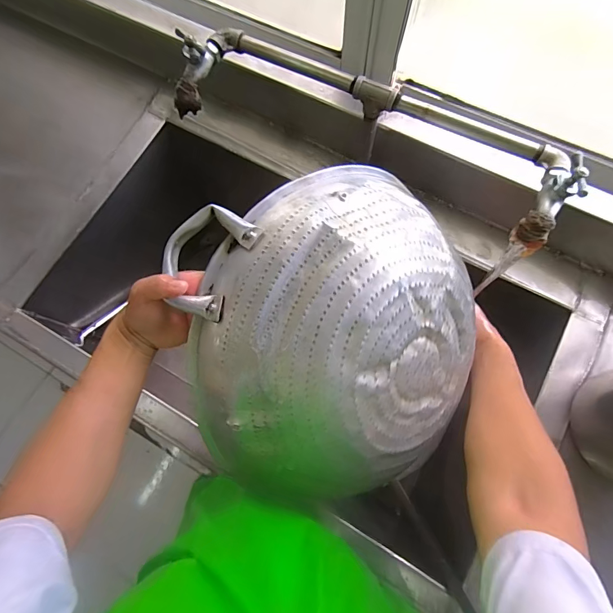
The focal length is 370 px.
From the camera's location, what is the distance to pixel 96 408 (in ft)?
1.32

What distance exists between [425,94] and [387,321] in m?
0.49

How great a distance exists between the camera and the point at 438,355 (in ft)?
1.41

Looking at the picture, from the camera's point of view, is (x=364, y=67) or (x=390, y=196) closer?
(x=390, y=196)

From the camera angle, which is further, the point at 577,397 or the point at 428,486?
the point at 428,486

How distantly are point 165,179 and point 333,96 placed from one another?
0.40m

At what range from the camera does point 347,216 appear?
1.312ft

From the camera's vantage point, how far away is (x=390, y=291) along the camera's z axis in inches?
14.78

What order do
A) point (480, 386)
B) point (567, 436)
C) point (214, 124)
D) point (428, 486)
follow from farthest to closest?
point (428, 486) > point (214, 124) > point (567, 436) > point (480, 386)

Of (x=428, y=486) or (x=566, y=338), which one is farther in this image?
(x=428, y=486)

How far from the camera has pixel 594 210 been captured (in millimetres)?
632

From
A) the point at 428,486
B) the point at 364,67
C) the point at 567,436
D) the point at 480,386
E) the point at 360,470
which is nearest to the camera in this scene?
the point at 360,470

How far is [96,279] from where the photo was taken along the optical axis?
77.9cm

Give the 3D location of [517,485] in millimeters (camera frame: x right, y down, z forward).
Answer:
(204, 173, 361)

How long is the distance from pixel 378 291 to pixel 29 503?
0.40 meters

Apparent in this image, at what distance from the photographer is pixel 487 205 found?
766mm

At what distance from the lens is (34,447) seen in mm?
380

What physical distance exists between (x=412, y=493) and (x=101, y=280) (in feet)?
2.74

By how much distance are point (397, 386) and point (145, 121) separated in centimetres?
72.1

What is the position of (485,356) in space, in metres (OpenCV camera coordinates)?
(0.254, 0.071, 0.530)

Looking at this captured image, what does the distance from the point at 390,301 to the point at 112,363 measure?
0.31 metres

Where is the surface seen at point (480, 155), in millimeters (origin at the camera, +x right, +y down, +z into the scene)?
(271, -235, 581)

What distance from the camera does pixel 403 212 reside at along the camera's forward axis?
41.9 cm
